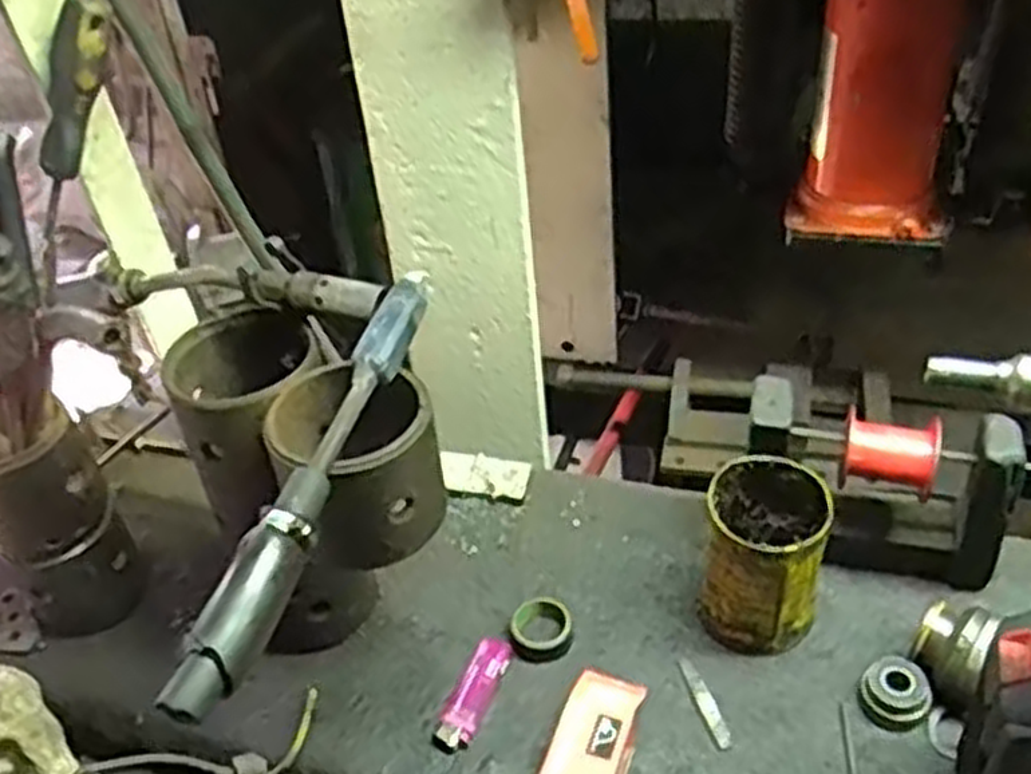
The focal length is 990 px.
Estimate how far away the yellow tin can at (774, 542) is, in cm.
63.8
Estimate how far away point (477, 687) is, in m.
0.632
